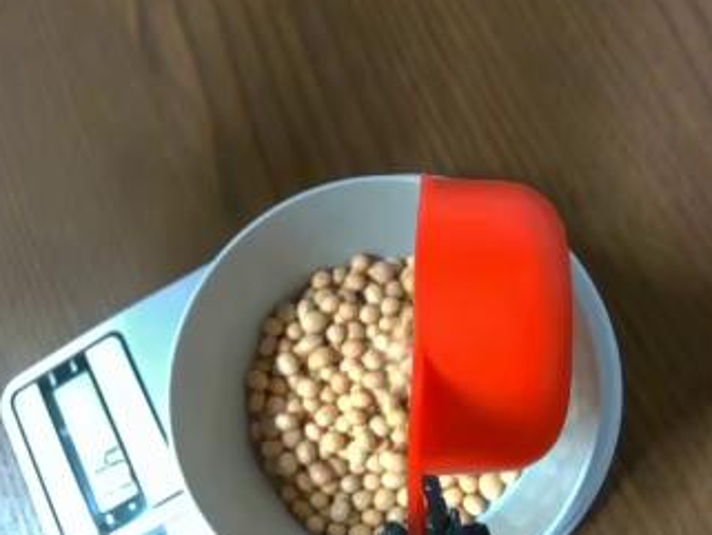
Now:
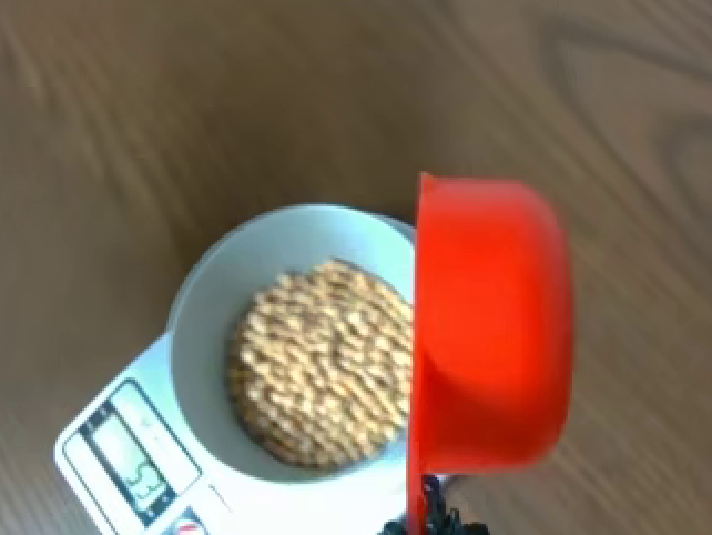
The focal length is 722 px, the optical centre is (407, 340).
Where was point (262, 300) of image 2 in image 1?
[323, 287]
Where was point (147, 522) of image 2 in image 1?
[104, 529]
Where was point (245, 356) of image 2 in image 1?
[280, 360]
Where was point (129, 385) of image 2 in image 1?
[115, 340]
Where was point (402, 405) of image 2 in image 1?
[485, 487]
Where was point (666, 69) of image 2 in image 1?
out of view
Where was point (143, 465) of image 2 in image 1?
[112, 452]
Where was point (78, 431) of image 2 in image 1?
[37, 382]
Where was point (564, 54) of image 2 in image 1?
out of view
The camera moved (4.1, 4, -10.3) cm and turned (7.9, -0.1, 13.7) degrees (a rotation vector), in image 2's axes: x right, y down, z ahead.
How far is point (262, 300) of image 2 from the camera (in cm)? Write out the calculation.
Same point in image 1: (323, 287)
Lens distortion: small
Corrected for the turn = (323, 287) rotated by (-7.9, 0.1, -13.7) degrees = (326, 407)
Shift in y = 407 − 300 = 107 px
Pixels from centre = 407 − 340 = 67 px
Depth = (focal length × move down − pixels from centre × move ahead) / shift = (722 × 4 − 67 × (-10.3)) / 107 = (2888 − (-690.1)) / 107 = 3578.1 / 107 = 33.4 cm
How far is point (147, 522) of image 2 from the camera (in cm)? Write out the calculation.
Same point in image 1: (104, 529)
Lens distortion: small
Corrected for the turn = (104, 529) rotated by (-7.9, 0.1, -13.7) degrees = (157, 711)
Shift in y = 711 − 522 = 189 px
Pixels from centre = 711 − 340 = 371 px
Depth = (focal length × move down − pixels from centre × move ahead) / shift = (722 × 4 − 371 × (-10.3)) / 189 = (2888 − (-3821.3)) / 189 = 6709.3 / 189 = 35.5 cm
